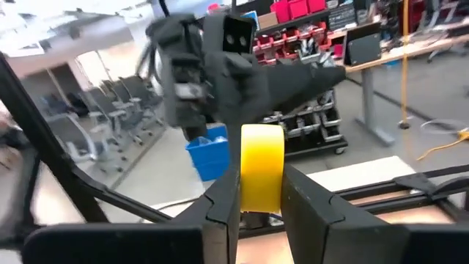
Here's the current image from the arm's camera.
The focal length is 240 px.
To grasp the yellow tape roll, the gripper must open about 1.7 cm.
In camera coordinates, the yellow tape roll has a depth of 9.6 cm.
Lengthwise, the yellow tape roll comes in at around 3.7 cm.
